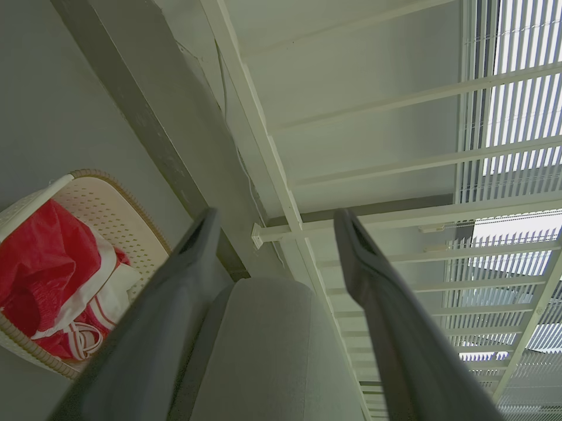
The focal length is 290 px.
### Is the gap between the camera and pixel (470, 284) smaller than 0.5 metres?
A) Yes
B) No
B) No

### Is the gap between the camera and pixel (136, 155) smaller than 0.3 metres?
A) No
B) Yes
A) No

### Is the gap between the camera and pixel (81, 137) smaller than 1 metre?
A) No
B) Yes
B) Yes

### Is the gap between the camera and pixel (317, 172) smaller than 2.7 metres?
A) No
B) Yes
B) Yes

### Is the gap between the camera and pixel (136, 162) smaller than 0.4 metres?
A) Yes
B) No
B) No

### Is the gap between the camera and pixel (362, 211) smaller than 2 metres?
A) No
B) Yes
B) Yes

